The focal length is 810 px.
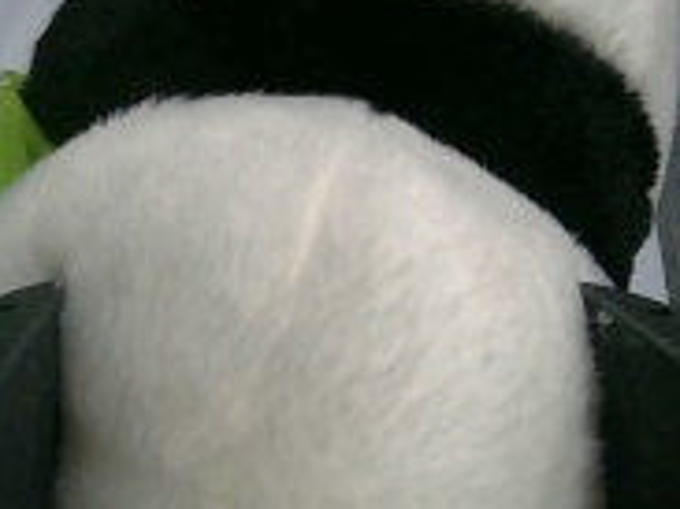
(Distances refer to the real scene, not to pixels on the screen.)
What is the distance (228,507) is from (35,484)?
0.020 metres

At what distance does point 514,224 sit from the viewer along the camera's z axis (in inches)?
3.71

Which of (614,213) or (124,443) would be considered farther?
(614,213)

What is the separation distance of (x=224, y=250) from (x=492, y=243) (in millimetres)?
29

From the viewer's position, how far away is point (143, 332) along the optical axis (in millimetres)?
81

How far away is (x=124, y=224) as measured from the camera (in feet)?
0.283

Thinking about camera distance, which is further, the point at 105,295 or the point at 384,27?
the point at 384,27

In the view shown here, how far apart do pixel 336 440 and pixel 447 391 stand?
0.011 metres

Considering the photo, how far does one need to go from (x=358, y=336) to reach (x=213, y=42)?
0.201 ft

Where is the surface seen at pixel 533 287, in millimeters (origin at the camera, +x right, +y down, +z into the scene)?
(20, 4, 90)

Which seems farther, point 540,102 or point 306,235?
point 540,102

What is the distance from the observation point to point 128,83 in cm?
11.2

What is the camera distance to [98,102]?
0.112 m

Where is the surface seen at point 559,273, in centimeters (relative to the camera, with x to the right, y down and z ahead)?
(2.5, 0.2, 9.5)

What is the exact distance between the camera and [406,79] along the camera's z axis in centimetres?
11.9

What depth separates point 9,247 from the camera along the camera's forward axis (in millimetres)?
92

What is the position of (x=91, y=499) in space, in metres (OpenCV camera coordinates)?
(-0.026, 0.026, 0.081)

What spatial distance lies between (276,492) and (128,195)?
36 mm

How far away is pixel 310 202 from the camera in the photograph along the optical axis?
0.085 m

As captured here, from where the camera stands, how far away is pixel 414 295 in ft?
0.265
